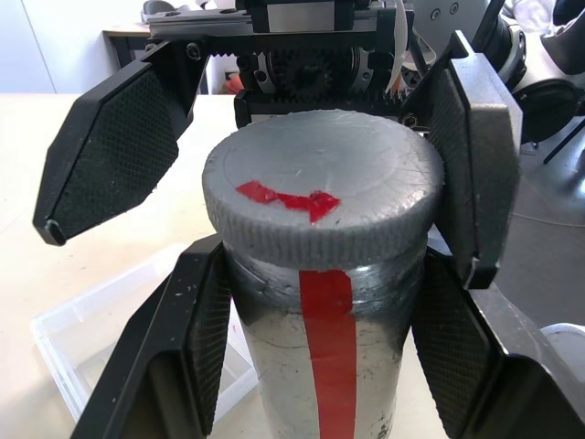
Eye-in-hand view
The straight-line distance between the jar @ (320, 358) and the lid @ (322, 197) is 34 mm.
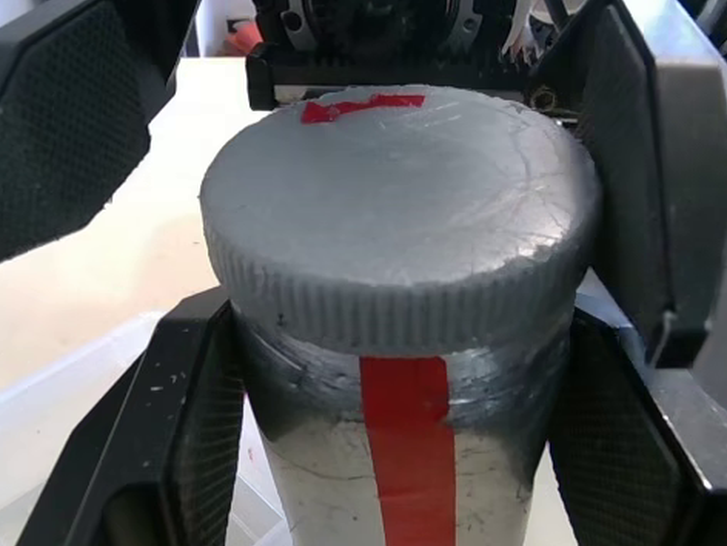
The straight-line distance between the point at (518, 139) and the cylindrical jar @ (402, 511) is 48 mm.
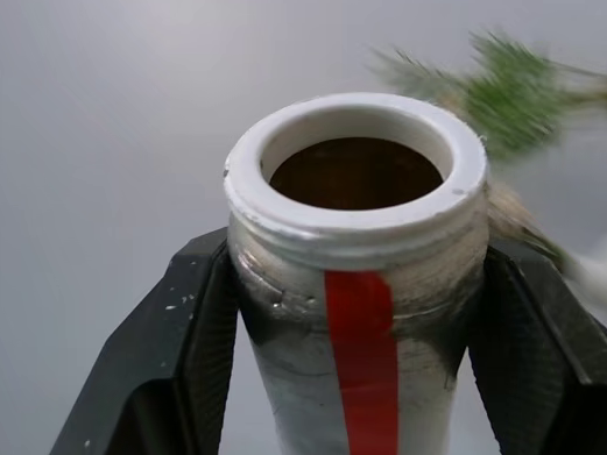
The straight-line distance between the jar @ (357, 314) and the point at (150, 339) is 28 mm.
